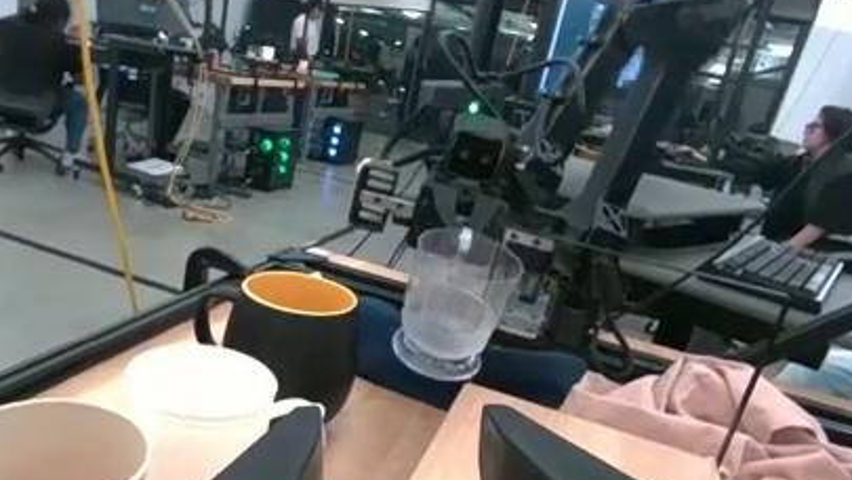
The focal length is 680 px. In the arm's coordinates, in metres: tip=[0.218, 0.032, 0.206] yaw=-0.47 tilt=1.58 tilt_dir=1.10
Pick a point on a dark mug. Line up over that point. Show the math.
Dark mug: pixel (291, 316)
Going straight down, the gripper lands: below the image
Gap right in the image ~ -0.027 m
Gap up in the image ~ 0.358 m
Image right, in the arm's axes = (cos(yaw), sin(yaw)) = (cos(-0.47), sin(-0.47)) = (0.892, -0.453)
Image up, in the arm's axes = (-sin(yaw), cos(yaw)) = (0.453, 0.892)
Move = gap right * image right + gap up * image up = -0.027 * (0.892, -0.453) + 0.358 * (0.453, 0.892) = (0.138, 0.332) m
Target = tip + move = (0.218, 0.032) + (0.138, 0.332) = (0.356, 0.364) m
Length of the move = sqrt(0.138**2 + 0.332**2) = 0.360 m
Lined up before moving (within 0.02 m)? 0.360 >= 0.02, so no
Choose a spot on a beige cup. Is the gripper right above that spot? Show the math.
Beige cup: pixel (45, 462)
Going straight down, the gripper lands: below the image
Gap right in the image ~ -0.125 m
Gap up in the image ~ 0.179 m
Image right, in the arm's axes = (cos(yaw), sin(yaw)) = (cos(-0.47), sin(-0.47)) = (0.892, -0.453)
Image up, in the arm's axes = (-sin(yaw), cos(yaw)) = (0.453, 0.892)
Move = gap right * image right + gap up * image up = -0.125 * (0.892, -0.453) + 0.179 * (0.453, 0.892) = (-0.030, 0.216) m
Target = tip + move = (0.218, 0.032) + (-0.030, 0.216) = (0.188, 0.248) m
Length of the move = sqrt((-0.030)**2 + 0.216**2) = 0.218 m
Lined up (within 0.02 m)? 0.218 >= 0.02, so no
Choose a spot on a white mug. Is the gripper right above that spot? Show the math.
White mug: pixel (203, 388)
Going straight down, the gripper lands: below the image
Gap right in the image ~ -0.068 m
Gap up in the image ~ 0.263 m
Image right, in the arm's axes = (cos(yaw), sin(yaw)) = (cos(-0.47), sin(-0.47)) = (0.892, -0.453)
Image up, in the arm's axes = (-sin(yaw), cos(yaw)) = (0.453, 0.892)
Move = gap right * image right + gap up * image up = -0.068 * (0.892, -0.453) + 0.263 * (0.453, 0.892) = (0.058, 0.265) m
Target = tip + move = (0.218, 0.032) + (0.058, 0.265) = (0.276, 0.297) m
Length of the move = sqrt(0.058**2 + 0.265**2) = 0.271 m
Lined up (within 0.02 m)? 0.271 >= 0.02, so no
